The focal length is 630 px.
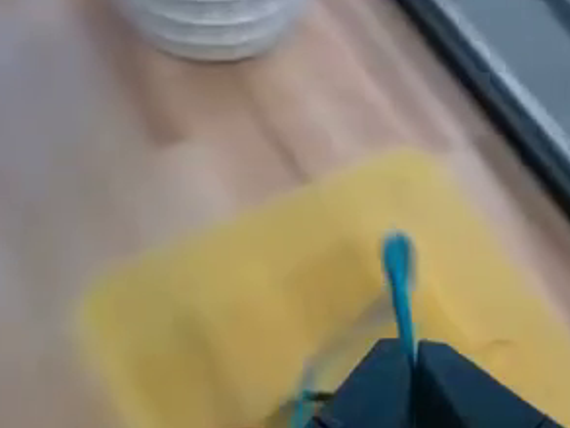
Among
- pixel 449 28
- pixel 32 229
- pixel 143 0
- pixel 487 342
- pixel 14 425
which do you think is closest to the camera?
pixel 14 425

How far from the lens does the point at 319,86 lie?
0.437 meters

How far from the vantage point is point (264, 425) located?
0.313 m

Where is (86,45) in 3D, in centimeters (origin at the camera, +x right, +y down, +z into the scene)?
(-12.8, -10.9, 44.7)

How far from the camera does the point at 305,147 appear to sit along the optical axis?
408mm

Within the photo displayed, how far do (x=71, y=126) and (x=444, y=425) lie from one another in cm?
37.1

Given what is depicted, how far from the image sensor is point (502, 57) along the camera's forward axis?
174.0cm

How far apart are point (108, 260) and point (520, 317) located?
9.09 inches

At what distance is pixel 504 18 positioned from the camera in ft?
5.987

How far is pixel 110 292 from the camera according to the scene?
0.350m

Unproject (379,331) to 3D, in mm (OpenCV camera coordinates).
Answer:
(52, 64, 342)

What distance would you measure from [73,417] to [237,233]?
0.420ft

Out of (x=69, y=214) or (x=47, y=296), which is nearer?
(x=47, y=296)

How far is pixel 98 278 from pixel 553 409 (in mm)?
253

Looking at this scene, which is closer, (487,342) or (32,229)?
(487,342)

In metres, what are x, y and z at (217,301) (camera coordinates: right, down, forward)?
(-0.036, 0.048, 0.349)

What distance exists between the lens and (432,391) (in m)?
0.085

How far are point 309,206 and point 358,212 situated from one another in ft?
0.096

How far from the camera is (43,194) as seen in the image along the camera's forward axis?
38.3 centimetres

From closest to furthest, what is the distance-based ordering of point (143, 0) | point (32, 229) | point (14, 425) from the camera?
point (14, 425) → point (32, 229) → point (143, 0)

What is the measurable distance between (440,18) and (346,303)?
23.6 cm

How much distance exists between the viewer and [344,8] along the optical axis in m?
0.479

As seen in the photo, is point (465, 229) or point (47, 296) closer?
point (47, 296)
